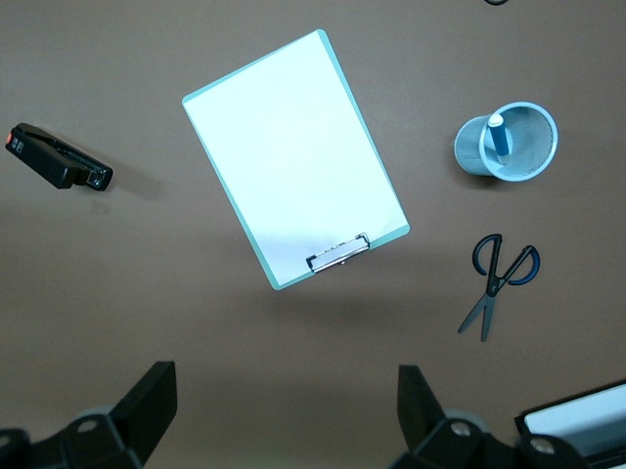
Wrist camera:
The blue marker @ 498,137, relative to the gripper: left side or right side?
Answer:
right
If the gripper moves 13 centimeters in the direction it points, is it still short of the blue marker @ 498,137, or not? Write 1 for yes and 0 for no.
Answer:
1
